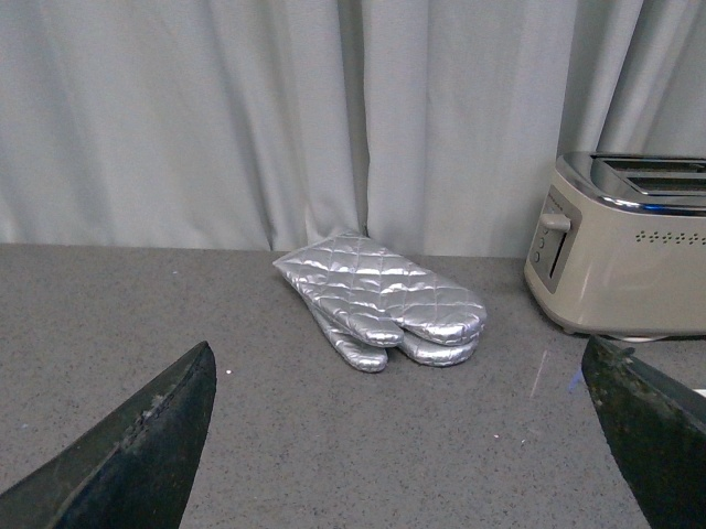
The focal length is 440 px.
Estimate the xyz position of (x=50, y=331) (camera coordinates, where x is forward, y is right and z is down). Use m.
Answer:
(0.518, -0.359, 0.071)

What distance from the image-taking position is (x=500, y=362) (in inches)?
19.63

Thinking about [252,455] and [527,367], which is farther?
[527,367]

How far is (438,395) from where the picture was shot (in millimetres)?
454

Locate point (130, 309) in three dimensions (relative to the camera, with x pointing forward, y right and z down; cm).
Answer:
(55.7, -28.2, 4.9)

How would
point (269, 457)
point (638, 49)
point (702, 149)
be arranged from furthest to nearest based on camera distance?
point (702, 149)
point (638, 49)
point (269, 457)

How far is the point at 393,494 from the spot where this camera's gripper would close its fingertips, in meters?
0.31

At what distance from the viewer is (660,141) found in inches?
24.52

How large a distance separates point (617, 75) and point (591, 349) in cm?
58.8

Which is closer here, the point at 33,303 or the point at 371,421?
the point at 371,421

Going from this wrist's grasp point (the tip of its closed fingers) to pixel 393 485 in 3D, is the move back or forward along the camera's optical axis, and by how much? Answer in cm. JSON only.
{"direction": "forward", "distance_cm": 26.5}

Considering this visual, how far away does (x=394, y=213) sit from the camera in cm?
64.7

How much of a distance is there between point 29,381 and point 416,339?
40.9 cm

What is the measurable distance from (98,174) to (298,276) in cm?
33.7

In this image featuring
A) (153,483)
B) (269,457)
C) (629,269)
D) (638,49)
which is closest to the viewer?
(153,483)

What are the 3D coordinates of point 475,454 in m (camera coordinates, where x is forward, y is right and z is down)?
(0.393, 0.111, 0.165)

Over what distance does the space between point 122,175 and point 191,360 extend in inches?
25.20

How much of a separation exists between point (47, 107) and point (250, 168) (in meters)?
0.27

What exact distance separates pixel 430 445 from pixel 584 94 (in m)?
0.48

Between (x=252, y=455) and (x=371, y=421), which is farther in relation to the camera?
(x=371, y=421)

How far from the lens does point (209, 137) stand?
0.60 metres

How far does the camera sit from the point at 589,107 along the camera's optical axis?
569 mm

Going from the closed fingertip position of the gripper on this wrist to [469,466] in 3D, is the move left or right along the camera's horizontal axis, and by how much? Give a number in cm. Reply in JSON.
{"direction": "right", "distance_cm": 9.2}

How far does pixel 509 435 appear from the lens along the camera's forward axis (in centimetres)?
41.1

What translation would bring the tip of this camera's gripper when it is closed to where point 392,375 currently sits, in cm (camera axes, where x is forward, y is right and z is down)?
(37.6, 3.3, 9.5)

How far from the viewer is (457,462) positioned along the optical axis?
15.19 inches

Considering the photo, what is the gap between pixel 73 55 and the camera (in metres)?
0.55
